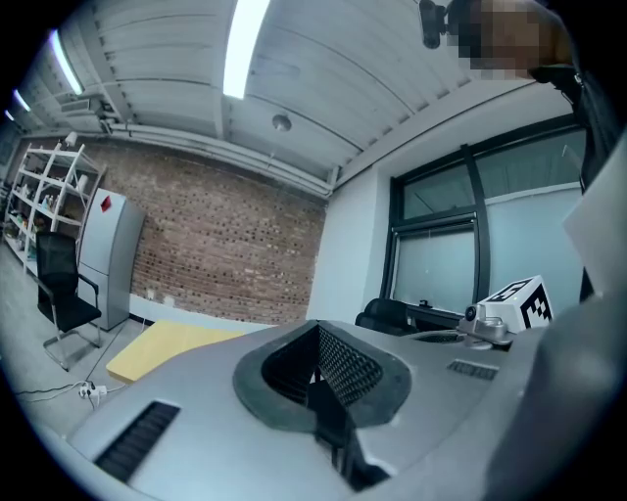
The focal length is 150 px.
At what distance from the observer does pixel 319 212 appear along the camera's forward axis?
2448 mm

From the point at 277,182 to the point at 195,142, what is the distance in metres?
1.295

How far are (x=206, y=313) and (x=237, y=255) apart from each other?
2.939ft

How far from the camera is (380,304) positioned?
982mm

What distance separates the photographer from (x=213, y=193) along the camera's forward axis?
171.2 cm

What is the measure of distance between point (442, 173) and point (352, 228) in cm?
120.4

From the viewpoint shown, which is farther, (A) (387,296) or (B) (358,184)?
(B) (358,184)

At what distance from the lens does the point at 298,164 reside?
2.207m

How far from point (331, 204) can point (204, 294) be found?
7.544 ft

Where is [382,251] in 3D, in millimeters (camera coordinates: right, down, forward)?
(691, 38, 1477)

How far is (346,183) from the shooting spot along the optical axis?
2150mm

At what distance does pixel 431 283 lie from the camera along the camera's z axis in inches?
42.32

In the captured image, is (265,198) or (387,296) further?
(265,198)

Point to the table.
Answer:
(182, 343)

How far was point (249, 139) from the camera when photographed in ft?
5.672

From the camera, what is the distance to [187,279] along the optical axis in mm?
1525

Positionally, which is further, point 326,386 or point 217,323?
point 217,323

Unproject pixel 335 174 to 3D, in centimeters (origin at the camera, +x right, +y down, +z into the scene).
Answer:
(28.3, -110.7, 207.3)
